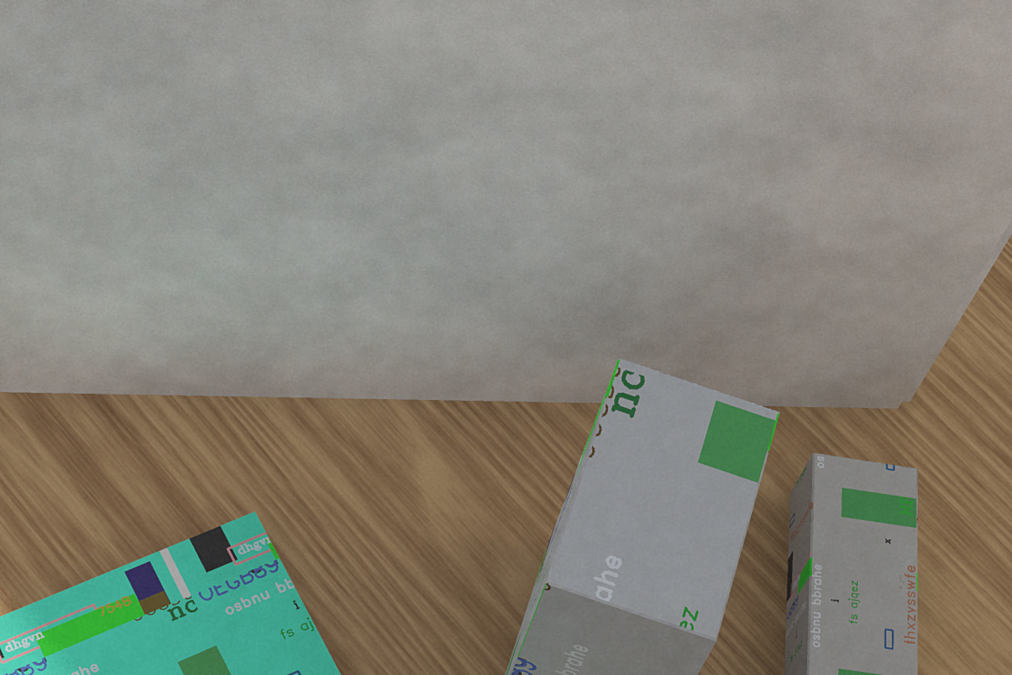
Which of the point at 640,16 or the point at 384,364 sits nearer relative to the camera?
the point at 640,16

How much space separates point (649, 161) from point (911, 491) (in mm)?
217

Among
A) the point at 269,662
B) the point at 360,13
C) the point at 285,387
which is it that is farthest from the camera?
the point at 285,387

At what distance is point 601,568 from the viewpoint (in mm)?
857

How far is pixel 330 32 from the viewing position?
0.84m

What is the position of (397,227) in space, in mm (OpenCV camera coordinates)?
(-43, -43, 953)

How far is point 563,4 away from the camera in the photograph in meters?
0.83

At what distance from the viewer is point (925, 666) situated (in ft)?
3.44

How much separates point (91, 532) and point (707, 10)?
14.29 inches

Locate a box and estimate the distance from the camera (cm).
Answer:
(647,532), 86.6 cm

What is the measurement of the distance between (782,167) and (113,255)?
26.5cm

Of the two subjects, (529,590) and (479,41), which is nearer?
(479,41)

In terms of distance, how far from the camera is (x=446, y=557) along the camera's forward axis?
3.421 feet

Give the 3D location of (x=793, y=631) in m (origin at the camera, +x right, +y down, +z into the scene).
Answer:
(0.123, 0.125, 1.033)

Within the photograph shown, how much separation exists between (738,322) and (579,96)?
0.19 m

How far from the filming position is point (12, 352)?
1022 mm

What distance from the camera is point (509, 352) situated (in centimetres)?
104.6

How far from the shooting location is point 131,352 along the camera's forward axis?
1028 millimetres
